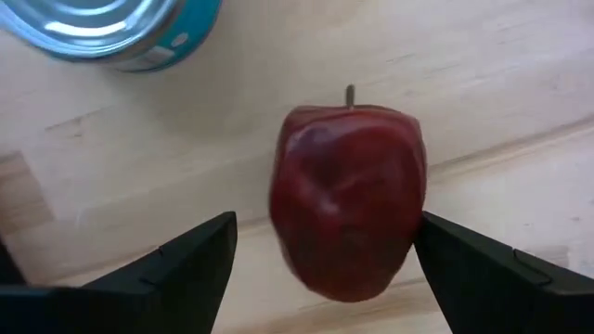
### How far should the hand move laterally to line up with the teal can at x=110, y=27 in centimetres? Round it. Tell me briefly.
8 cm to the left, roughly.

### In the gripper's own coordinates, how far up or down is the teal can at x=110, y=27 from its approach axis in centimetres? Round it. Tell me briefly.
Around 7 cm up, I think.

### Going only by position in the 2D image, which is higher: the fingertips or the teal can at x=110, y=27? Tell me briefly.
The teal can at x=110, y=27 is higher in the 2D image.

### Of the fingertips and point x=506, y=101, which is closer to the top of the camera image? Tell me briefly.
Point x=506, y=101 is nearer the top of the camera image than the fingertips.

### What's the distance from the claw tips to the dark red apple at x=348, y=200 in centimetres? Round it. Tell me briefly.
2 cm.

